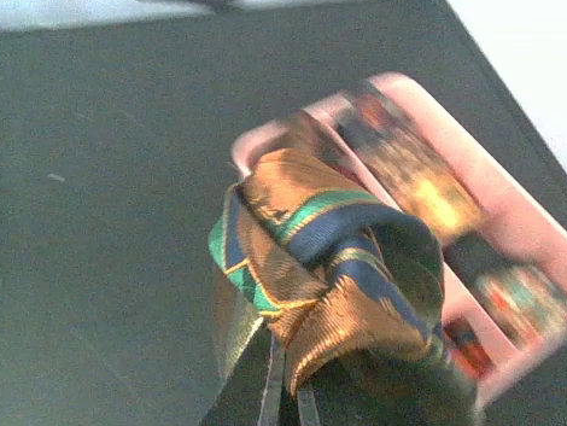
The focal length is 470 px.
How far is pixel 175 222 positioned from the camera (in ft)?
1.708

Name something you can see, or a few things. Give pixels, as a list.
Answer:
- orange-and-blue tie [317, 258]

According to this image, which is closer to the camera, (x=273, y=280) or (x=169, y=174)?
(x=273, y=280)

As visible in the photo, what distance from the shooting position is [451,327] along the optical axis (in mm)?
423

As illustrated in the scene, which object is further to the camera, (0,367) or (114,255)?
(114,255)

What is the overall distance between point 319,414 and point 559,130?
66.2 centimetres

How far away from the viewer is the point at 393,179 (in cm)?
49.5

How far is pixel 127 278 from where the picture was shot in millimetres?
484

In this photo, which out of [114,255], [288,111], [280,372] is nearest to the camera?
[280,372]

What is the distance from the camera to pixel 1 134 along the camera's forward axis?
1.831ft

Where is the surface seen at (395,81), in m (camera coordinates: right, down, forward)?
(0.129, -0.153, 0.542)

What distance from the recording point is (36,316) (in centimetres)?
45.6

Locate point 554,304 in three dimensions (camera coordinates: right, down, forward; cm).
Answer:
(23.4, 7.9, 41.3)

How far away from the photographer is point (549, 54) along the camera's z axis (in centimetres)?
59.8

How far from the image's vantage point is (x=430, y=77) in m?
0.669

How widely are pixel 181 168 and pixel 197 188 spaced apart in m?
0.035

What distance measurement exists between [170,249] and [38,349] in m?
0.154

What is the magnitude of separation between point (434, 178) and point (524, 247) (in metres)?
0.118
